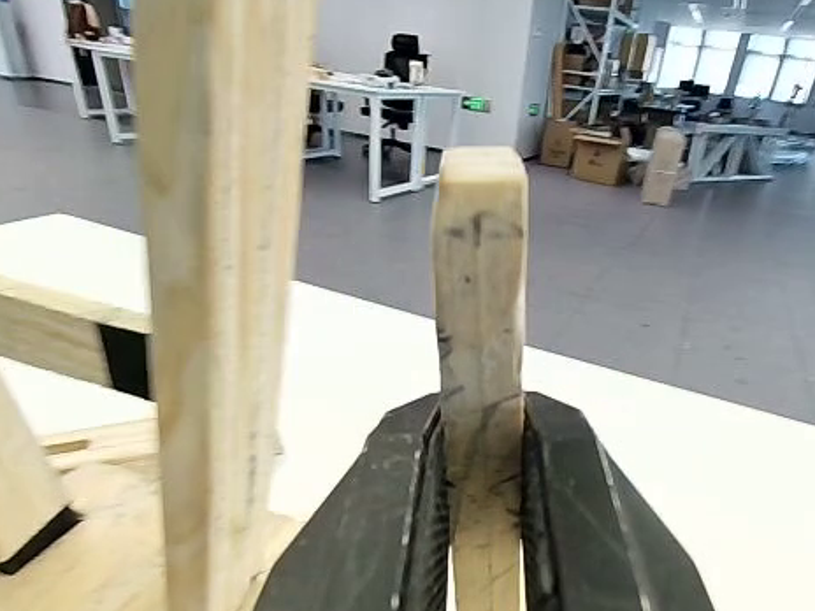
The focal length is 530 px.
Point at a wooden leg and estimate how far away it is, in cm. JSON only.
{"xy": [482, 202], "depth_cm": 7.5}
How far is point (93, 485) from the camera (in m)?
0.270
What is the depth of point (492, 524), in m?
0.089
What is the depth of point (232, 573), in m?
0.196
